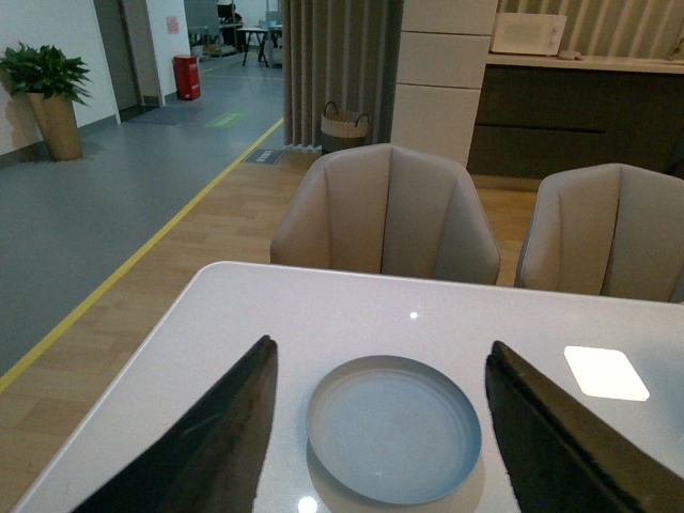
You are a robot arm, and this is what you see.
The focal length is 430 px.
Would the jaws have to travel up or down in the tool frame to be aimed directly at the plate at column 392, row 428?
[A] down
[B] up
[A]
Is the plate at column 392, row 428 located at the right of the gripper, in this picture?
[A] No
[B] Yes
[B]
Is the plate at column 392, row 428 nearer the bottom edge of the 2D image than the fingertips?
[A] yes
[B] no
[A]
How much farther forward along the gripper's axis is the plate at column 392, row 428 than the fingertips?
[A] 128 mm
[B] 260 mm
[B]
